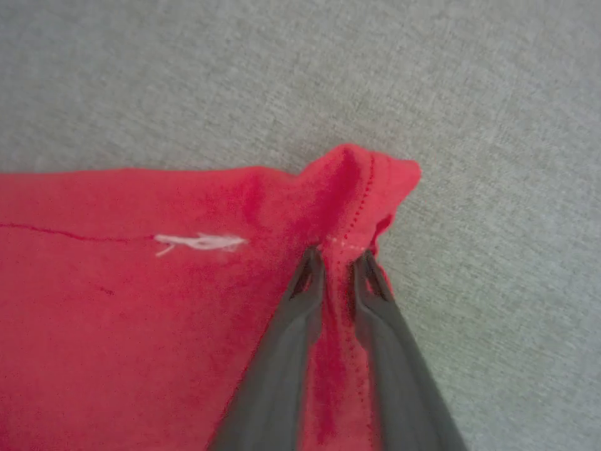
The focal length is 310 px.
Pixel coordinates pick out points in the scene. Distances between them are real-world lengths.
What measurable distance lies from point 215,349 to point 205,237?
0.037 m

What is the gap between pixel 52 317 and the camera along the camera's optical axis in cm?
10.1

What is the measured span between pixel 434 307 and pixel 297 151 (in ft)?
0.232

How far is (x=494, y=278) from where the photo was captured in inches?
4.09

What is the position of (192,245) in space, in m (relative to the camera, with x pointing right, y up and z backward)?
(-0.034, -0.006, -0.102)

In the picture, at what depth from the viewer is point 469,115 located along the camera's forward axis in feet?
0.340

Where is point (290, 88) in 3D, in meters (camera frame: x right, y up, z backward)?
(-0.003, 0.045, -0.102)

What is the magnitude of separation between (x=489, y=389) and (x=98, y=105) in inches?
6.44

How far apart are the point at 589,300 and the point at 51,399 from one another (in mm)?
190

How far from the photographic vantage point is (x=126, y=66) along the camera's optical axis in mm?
101

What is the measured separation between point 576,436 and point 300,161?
14.7cm

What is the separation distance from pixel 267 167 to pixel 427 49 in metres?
0.069

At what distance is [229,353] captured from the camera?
103 mm

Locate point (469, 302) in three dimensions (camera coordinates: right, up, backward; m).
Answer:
(0.059, -0.027, -0.104)

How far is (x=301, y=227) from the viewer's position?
10.0cm

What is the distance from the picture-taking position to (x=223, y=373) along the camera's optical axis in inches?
4.04

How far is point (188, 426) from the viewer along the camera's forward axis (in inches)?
4.05

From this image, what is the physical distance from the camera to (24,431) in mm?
101
